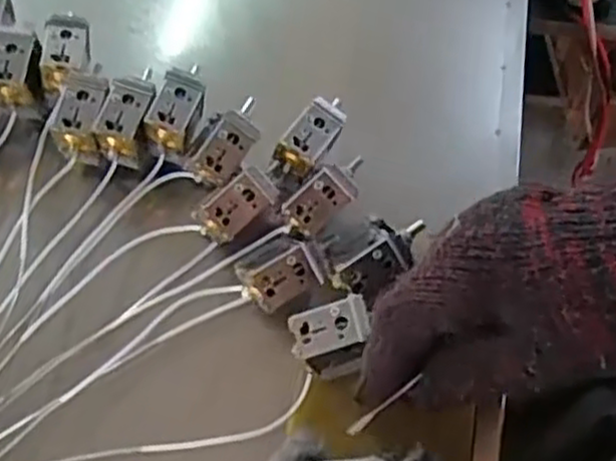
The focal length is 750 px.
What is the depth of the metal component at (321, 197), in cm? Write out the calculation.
Opposite edges: (290, 228), (362, 160)
Physical size ≈ 5.4 cm
Apparent size = √((362 - 290)² + (228 - 160)²) = 99 px
Distance from the camera = focal length × physical size / apparent size = 750 × 5.4 / 99 = 40.9 cm
